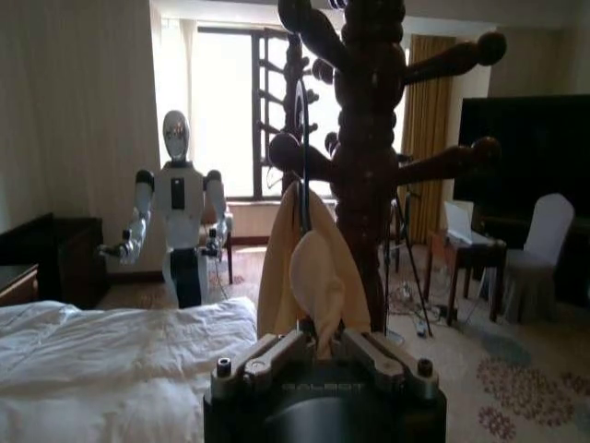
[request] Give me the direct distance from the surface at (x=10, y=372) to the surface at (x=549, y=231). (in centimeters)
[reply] That's roughly 417.6 centimeters.
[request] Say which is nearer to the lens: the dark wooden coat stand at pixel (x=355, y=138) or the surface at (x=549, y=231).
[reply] That's the dark wooden coat stand at pixel (x=355, y=138).
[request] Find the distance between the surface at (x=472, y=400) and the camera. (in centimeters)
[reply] The depth is 211.9 centimeters.
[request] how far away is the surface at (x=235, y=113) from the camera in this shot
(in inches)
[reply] The depth is 173.9 inches.
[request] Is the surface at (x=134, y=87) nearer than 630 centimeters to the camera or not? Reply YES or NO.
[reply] YES
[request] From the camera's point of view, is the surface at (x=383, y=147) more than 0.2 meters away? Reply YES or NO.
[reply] YES
